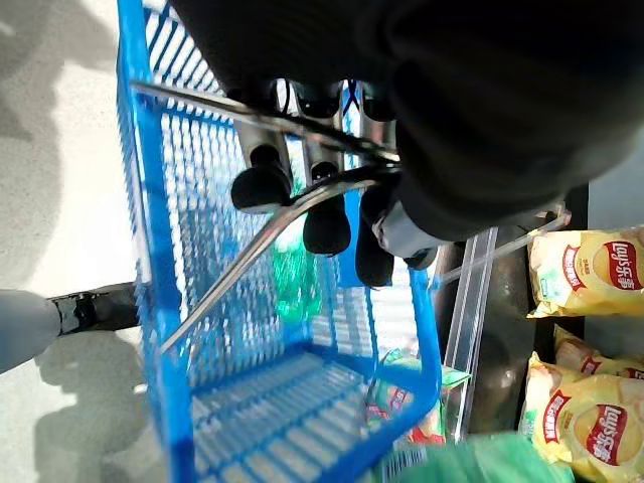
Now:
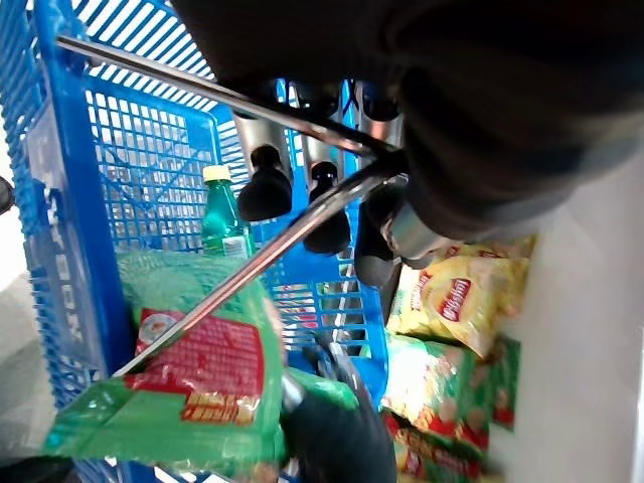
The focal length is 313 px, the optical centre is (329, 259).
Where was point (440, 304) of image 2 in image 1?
[586, 437]
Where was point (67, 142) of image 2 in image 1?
moved
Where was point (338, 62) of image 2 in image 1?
on the gripper
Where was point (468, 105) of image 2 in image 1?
on the gripper
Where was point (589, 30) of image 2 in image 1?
on the gripper
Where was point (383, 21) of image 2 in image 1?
on the gripper
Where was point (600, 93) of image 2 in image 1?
on the gripper
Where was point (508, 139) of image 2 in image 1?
on the gripper
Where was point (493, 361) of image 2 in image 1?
out of view
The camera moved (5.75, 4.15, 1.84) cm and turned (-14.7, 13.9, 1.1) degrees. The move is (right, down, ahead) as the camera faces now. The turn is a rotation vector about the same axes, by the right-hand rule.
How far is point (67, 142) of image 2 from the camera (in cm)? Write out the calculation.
Match in image 1: it moved, so can't triangulate
Depth ≈ 16.3 cm
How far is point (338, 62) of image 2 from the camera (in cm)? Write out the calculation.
Match in image 1: it moves with the camera, so can't triangulate
Depth ≈ 6.8 cm
